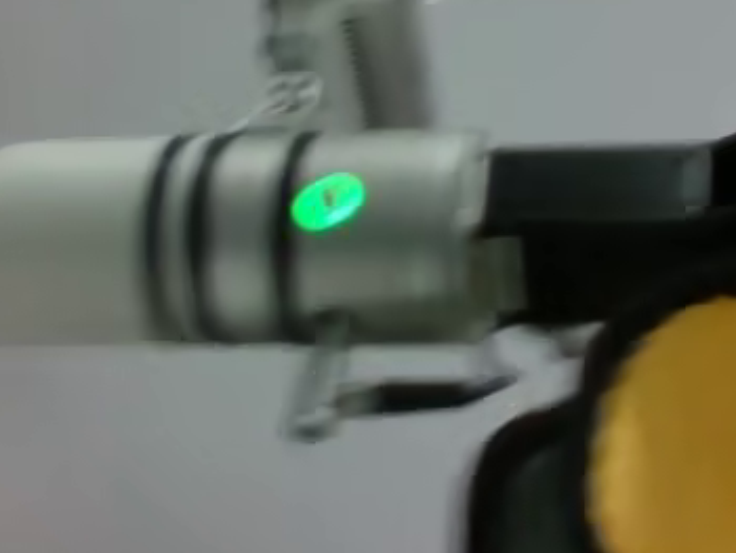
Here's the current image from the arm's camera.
Does the spot at 671,74 or the spot at 70,125 sit farther from the camera?
(1) the spot at 70,125 (2) the spot at 671,74

(2) the spot at 671,74

How far into the scene is the spot at 194,514, counting from the camera?
(1) 0.659 m (2) 0.220 m (3) 0.127 m (4) 0.381 m

(1) 0.659 m

i need the depth for the spot at 211,120
(1) 0.166 m (2) 1.223 m (3) 0.628 m (4) 0.323 m

(3) 0.628 m

I'd like the distance from the camera to the spot at 135,455.
(1) 0.344 m (2) 0.186 m (3) 0.639 m

(3) 0.639 m

In this picture, how far from the camera is the spot at 320,490?
(1) 1.170 m (2) 0.694 m

(2) 0.694 m

Could you work out the distance between the spot at 671,74 and the spot at 373,511?
(1) 0.309 m (2) 0.712 m (3) 1.080 m (4) 0.469 m

(1) 0.309 m

distance from camera to the spot at 373,511?
(1) 0.151 m (2) 0.328 m (3) 0.712 m (4) 1.547 m

(3) 0.712 m

